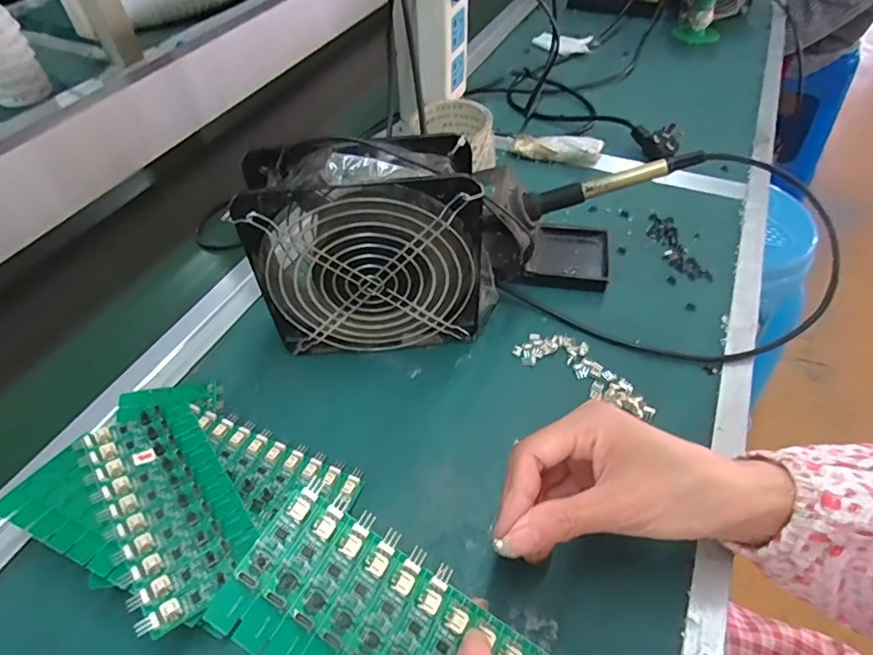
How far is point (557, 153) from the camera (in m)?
0.550
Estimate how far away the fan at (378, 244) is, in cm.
36.5
